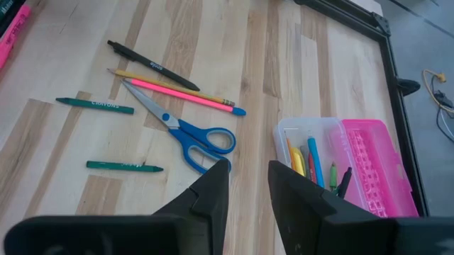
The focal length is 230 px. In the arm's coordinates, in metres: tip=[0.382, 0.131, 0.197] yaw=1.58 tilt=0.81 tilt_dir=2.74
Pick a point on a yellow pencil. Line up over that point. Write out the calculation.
Yellow pencil: pixel (120, 73)
Spot straight below the gripper: (171, 198)
Offset right in the image ~ -0.085 m
Offset up in the image ~ 0.162 m
Image right, in the arm's axes = (cos(yaw), sin(yaw)) = (cos(1.58), sin(1.58)) = (-0.009, 1.000)
Image up, in the arm's axes = (-sin(yaw), cos(yaw)) = (-1.000, -0.009)
Move = offset right * image right + offset up * image up = -0.085 * (-0.009, 1.000) + 0.162 * (-1.000, -0.009) = (-0.161, -0.086) m
Goal = tip + move = (0.382, 0.131) + (-0.161, -0.086) = (0.221, 0.045) m
Length of the move = sqrt((-0.161)**2 + (-0.086)**2) = 0.183 m
Lined up before the move (within 0.02 m)? 0.183 >= 0.02, so no
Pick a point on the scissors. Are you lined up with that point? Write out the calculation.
Scissors: pixel (191, 135)
Spot straight below the gripper: (171, 198)
Offset right in the image ~ 0.020 m
Offset up in the image ~ 0.084 m
Image right, in the arm's axes = (cos(yaw), sin(yaw)) = (cos(1.58), sin(1.58)) = (-0.009, 1.000)
Image up, in the arm's axes = (-sin(yaw), cos(yaw)) = (-1.000, -0.009)
Move = offset right * image right + offset up * image up = 0.020 * (-0.009, 1.000) + 0.084 * (-1.000, -0.009) = (-0.084, 0.019) m
Goal = tip + move = (0.382, 0.131) + (-0.084, 0.019) = (0.298, 0.150) m
Length of the move = sqrt((-0.084)**2 + 0.019**2) = 0.086 m
Lined up (within 0.02 m)? 0.086 >= 0.02, so no
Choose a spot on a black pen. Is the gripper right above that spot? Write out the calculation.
Black pen: pixel (126, 52)
Spot straight below the gripper: (171, 198)
Offset right in the image ~ -0.082 m
Offset up in the image ~ 0.196 m
Image right, in the arm's axes = (cos(yaw), sin(yaw)) = (cos(1.58), sin(1.58)) = (-0.009, 1.000)
Image up, in the arm's axes = (-sin(yaw), cos(yaw)) = (-1.000, -0.009)
Move = offset right * image right + offset up * image up = -0.082 * (-0.009, 1.000) + 0.196 * (-1.000, -0.009) = (-0.195, -0.084) m
Goal = tip + move = (0.382, 0.131) + (-0.195, -0.084) = (0.187, 0.047) m
Length of the move = sqrt((-0.195)**2 + (-0.084)**2) = 0.212 m
Lined up (within 0.02 m)? 0.212 >= 0.02, so no
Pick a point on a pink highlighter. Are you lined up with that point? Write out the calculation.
Pink highlighter: pixel (16, 25)
Spot straight below the gripper: (171, 198)
Offset right in the image ~ -0.210 m
Offset up in the image ~ 0.199 m
Image right, in the arm's axes = (cos(yaw), sin(yaw)) = (cos(1.58), sin(1.58)) = (-0.009, 1.000)
Image up, in the arm's axes = (-sin(yaw), cos(yaw)) = (-1.000, -0.009)
Move = offset right * image right + offset up * image up = -0.210 * (-0.009, 1.000) + 0.199 * (-1.000, -0.009) = (-0.197, -0.212) m
Goal = tip + move = (0.382, 0.131) + (-0.197, -0.212) = (0.185, -0.081) m
Length of the move = sqrt((-0.197)**2 + (-0.212)**2) = 0.289 m
Lined up (within 0.02 m)? 0.289 >= 0.02, so no
